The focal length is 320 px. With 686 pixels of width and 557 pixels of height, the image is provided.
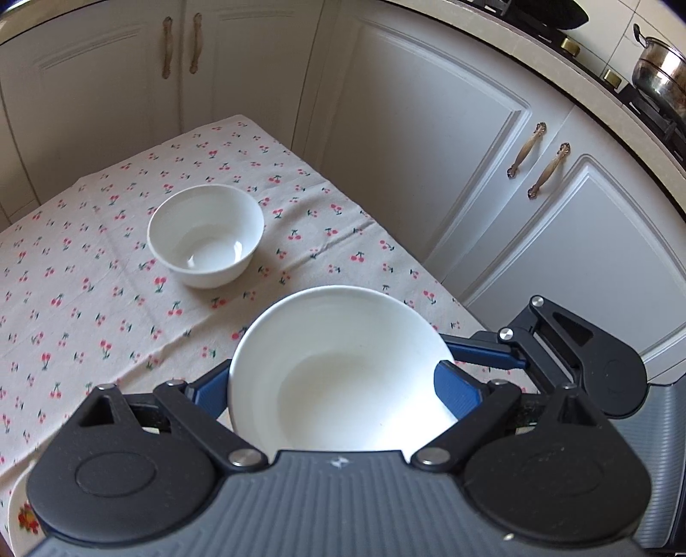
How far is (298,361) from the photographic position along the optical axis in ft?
0.482

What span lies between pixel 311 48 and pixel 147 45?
0.449 metres

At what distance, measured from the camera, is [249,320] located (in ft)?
0.917

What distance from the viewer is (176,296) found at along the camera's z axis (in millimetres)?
274

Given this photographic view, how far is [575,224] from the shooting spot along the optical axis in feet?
1.581

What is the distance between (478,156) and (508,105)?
0.135 meters

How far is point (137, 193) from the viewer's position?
0.325 m

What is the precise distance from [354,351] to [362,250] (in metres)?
0.207

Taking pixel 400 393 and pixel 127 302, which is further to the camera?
pixel 127 302

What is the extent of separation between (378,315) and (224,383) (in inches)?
3.18

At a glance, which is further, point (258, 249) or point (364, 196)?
point (364, 196)

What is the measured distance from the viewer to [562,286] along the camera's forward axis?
56.1 cm

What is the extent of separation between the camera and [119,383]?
0.700ft

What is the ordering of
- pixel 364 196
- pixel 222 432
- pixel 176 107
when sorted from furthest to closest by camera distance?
pixel 364 196 > pixel 176 107 > pixel 222 432

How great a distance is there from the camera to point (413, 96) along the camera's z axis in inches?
23.61

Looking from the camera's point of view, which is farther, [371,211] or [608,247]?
[371,211]

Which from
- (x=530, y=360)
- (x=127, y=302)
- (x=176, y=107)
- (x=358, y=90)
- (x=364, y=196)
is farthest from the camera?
(x=364, y=196)

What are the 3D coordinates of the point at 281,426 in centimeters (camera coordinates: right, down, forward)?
(-2.6, 6.2, 13.2)

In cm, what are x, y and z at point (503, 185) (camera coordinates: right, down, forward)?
(33.6, -21.1, 57.1)

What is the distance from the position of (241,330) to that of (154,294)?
0.309ft

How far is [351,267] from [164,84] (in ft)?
1.880

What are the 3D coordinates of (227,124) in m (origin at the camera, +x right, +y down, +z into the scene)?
(-0.175, -0.255, 0.429)

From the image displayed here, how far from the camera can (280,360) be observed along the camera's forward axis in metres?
0.141
